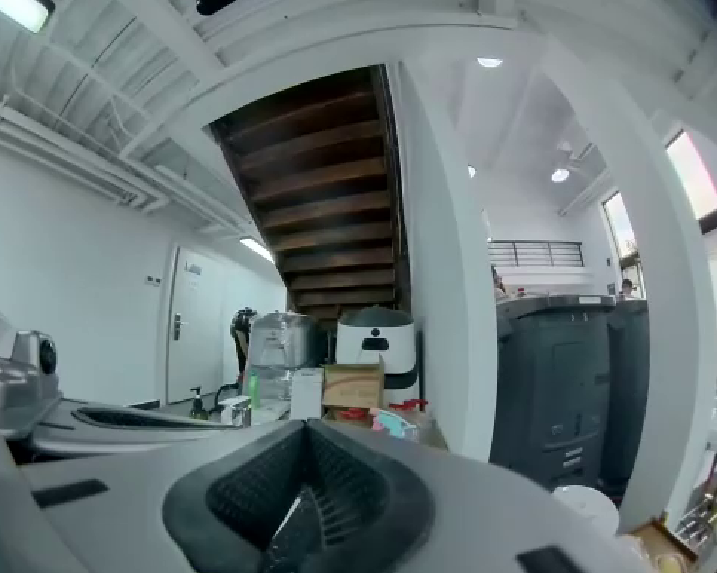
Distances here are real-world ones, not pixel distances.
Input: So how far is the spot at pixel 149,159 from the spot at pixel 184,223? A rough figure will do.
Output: 103 cm
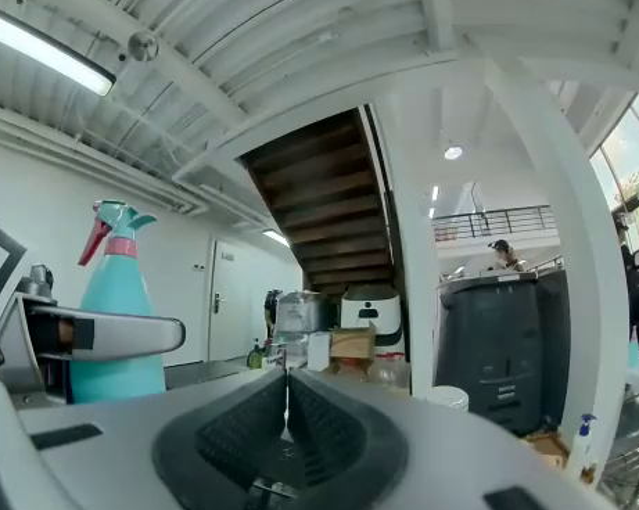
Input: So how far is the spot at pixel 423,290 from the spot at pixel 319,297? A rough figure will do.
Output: 133 cm
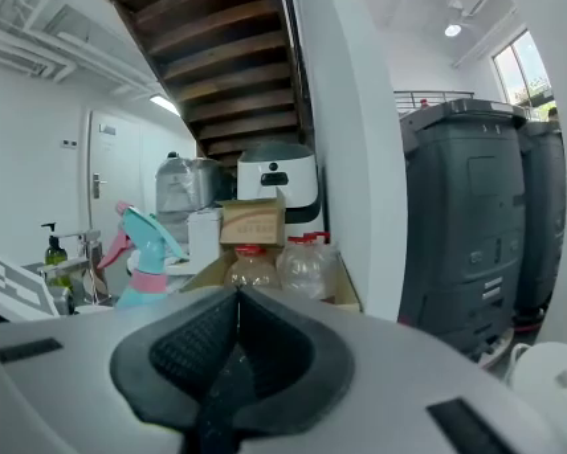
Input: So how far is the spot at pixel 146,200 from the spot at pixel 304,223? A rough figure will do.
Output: 277 cm
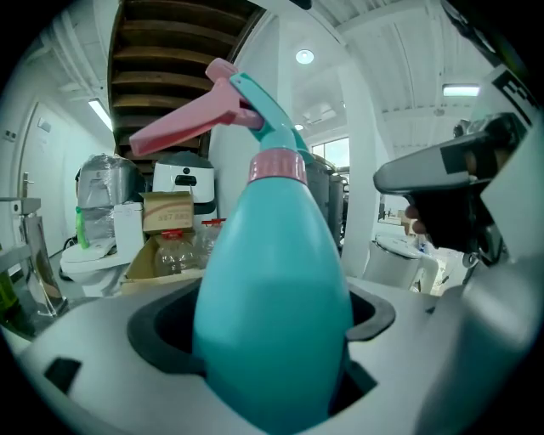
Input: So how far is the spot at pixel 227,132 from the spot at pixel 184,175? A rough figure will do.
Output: 59 cm
